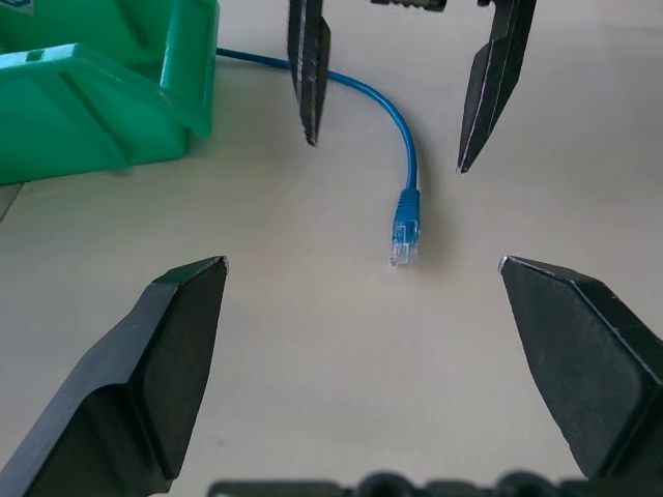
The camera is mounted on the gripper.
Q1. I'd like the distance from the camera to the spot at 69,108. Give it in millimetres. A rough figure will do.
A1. roughly 190 mm

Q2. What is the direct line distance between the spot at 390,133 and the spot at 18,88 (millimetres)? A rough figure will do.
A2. roughly 178 mm

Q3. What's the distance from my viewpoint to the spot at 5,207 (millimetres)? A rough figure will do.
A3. roughly 231 mm

